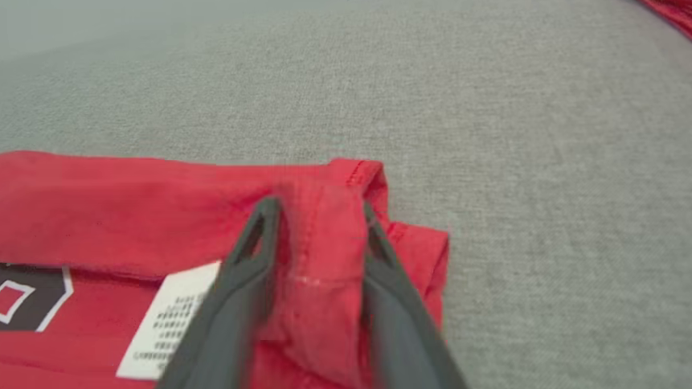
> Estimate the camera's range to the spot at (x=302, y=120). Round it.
roughly 20 cm
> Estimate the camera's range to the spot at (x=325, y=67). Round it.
roughly 23 cm
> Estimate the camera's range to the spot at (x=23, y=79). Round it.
roughly 33 cm
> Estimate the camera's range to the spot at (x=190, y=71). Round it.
roughly 26 cm
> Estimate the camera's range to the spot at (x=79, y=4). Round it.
roughly 67 cm
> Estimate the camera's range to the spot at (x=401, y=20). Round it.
roughly 27 cm
